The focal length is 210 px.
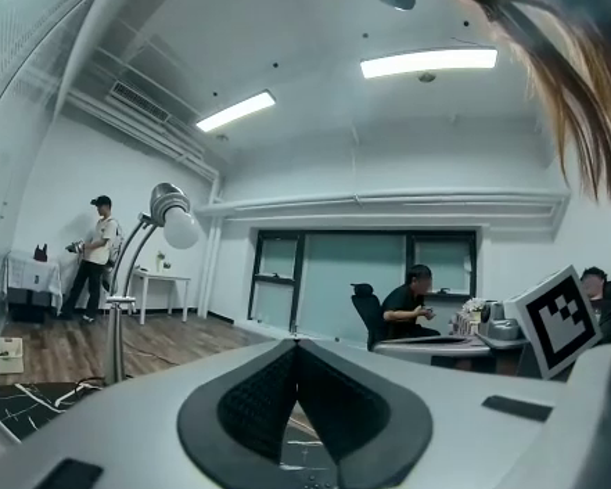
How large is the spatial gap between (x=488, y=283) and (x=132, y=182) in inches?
203.05

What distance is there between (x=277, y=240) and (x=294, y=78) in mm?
2598

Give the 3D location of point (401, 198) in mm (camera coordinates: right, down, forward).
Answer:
(1099, -520, 2267)

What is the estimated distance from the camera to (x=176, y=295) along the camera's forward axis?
3441mm

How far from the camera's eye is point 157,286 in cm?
311.2

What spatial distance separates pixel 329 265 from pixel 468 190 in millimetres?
2187

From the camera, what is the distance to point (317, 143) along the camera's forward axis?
3265mm

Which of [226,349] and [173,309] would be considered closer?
[226,349]

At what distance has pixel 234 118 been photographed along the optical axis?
224.1 cm

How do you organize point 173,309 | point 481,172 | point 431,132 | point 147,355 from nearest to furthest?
point 147,355 < point 481,172 < point 431,132 < point 173,309

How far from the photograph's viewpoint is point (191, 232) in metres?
0.26

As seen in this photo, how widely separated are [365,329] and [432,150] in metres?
2.73

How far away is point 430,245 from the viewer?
2.71 m

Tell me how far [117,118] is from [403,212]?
4.14 meters

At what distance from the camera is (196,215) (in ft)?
12.25

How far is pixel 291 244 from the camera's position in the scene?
3.66 meters

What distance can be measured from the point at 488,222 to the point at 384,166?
1.56m

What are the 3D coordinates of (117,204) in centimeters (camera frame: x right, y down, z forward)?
(-281.6, -59.2, 244.1)

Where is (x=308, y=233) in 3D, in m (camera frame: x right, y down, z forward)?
(0.048, -0.190, 3.563)

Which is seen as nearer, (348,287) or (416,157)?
(416,157)

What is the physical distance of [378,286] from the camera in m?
2.95

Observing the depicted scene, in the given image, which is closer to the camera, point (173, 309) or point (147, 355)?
point (147, 355)

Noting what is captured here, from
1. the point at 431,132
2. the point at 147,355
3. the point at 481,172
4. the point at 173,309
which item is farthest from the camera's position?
the point at 173,309
